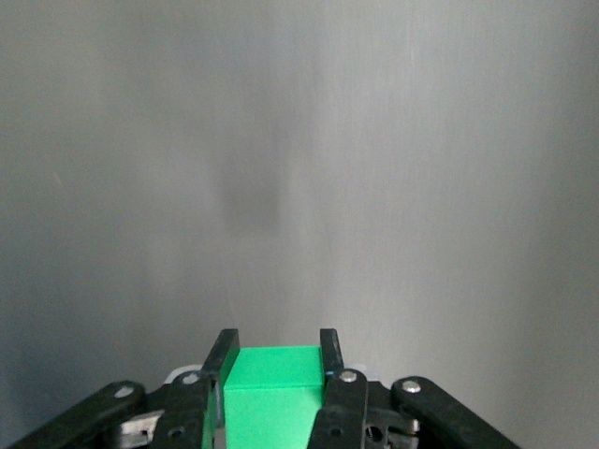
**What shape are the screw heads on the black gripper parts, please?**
Small and round

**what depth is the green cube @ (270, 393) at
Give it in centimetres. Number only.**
12.7

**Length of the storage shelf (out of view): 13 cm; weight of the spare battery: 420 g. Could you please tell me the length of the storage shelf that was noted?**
The storage shelf's length was given as 13 cm.

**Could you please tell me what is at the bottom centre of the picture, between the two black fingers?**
It is a bright green block held in the gripper.

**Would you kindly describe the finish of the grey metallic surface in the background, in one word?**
Brushed

